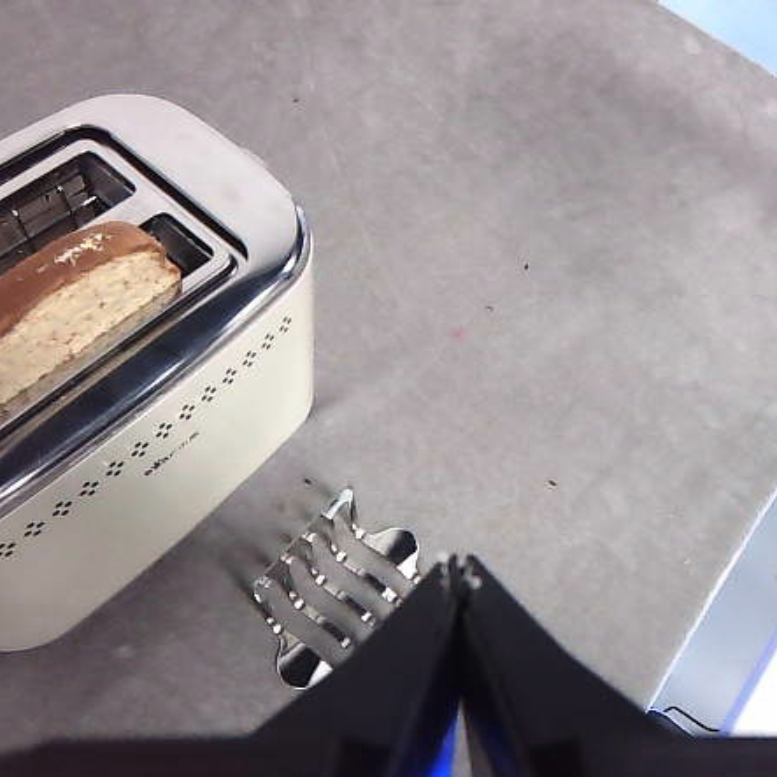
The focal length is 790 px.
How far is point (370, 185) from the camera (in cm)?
65.6
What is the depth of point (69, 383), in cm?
33.6
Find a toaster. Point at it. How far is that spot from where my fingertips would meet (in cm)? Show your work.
Where the fingertips would meet: at (458, 582), depth ≈ 13.3 cm
Toaster: at (18, 527), depth ≈ 33.2 cm
Forward = object depth - fingertip depth = 33.2 - 13.3 = 19.9 cm
Right of the fingertips ≈ -18.3 cm
Down from the fingertips ≈ 1.7 cm
Distance = √(forward² + right² + down²) = √(19.9² + (-18.3)² + 1.7²) = 27.1 cm
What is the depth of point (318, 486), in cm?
52.5
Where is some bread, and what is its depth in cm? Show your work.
Location: (97, 281)
Opposite edges: (9, 270), (78, 366)
Apparent size = √((78 - 9)² + (366 - 270)²) = 118 px
Actual size ≈ 4.6 cm
Depth = focal length × actual size / apparent size = 790 × 4.6 / 118 = 30.8 cm
